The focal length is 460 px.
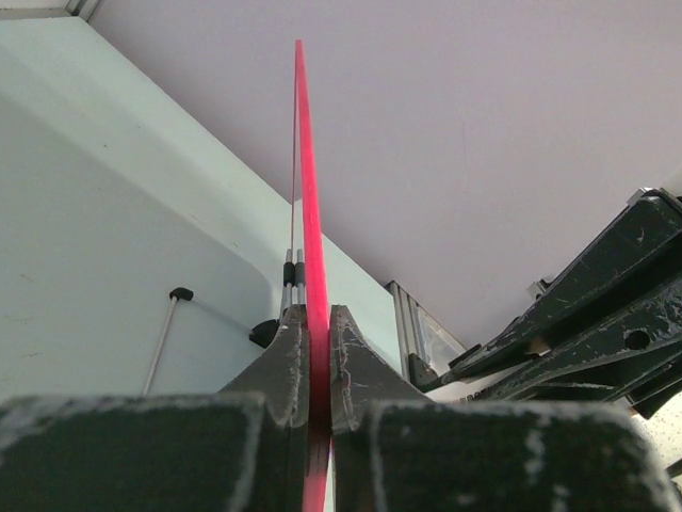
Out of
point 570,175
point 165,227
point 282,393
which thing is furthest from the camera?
point 570,175

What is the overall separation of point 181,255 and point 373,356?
0.44m

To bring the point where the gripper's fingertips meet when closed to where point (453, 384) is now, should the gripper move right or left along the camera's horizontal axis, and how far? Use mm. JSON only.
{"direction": "right", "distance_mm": 60}

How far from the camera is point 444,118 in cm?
78.5

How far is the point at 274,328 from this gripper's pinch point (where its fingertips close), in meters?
0.37

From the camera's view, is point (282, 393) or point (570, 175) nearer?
point (282, 393)

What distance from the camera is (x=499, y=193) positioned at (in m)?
0.84

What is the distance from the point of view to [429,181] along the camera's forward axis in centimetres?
84.0

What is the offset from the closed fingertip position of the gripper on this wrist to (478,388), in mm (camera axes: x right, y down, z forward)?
(70, 43, 68)

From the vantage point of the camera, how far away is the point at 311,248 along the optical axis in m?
0.15

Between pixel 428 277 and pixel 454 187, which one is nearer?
pixel 454 187

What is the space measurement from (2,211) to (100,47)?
0.43 metres

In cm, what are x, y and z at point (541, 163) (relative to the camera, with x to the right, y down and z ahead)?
(35.3, -16.2, 81.2)

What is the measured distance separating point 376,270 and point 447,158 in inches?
10.26

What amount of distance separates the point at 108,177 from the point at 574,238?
0.79 m

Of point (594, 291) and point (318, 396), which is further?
point (594, 291)

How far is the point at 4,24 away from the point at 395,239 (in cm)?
67.4

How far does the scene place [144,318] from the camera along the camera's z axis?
1.321ft

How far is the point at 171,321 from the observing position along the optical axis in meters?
0.42

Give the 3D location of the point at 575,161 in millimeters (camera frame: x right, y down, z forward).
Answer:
(409, -164, 805)

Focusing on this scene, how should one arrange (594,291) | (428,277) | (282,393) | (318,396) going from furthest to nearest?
(428,277)
(594,291)
(318,396)
(282,393)

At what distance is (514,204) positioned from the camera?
85.3 cm

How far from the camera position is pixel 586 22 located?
2.311 ft

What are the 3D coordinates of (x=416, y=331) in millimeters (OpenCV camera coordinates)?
(140, 141, 864)

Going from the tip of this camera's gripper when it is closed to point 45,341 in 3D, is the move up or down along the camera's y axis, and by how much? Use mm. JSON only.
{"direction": "down", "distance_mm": 42}

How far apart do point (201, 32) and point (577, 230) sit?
74.7 centimetres

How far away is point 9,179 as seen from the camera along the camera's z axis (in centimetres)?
39.0
